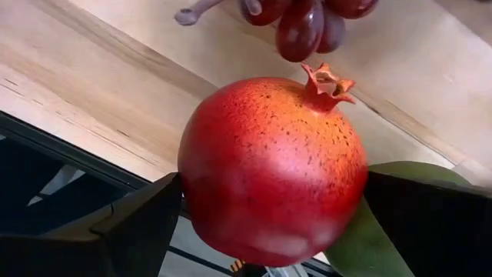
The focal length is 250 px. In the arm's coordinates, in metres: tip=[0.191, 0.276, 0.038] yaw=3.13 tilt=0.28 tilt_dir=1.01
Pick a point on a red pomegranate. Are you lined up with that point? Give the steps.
Red pomegranate: at (274, 169)
Where the gripper would land: (274, 181)
Gap right in the image ≈ 0.000 m
Gap up in the image ≈ 0.025 m
Image right, in the arm's axes = (cos(yaw), sin(yaw)) = (cos(3.13), sin(3.13)) = (-1.000, 0.012)
Image up, in the arm's axes = (-sin(yaw), cos(yaw)) = (-0.012, -1.000)
Move = gap right × image right + gap up × image up = 0.000 × (-1.000, 0.012) + 0.025 × (-0.012, -1.000) = (0.000, -0.025) m
New position = tip + move = (0.191, 0.276) + (0.000, -0.025) = (0.191, 0.251) m
Length of the move = √(0.000² + (-0.025)²) = 0.025 m
Lined up (within 0.02 m)? 0.025 ≥ 0.02, so no
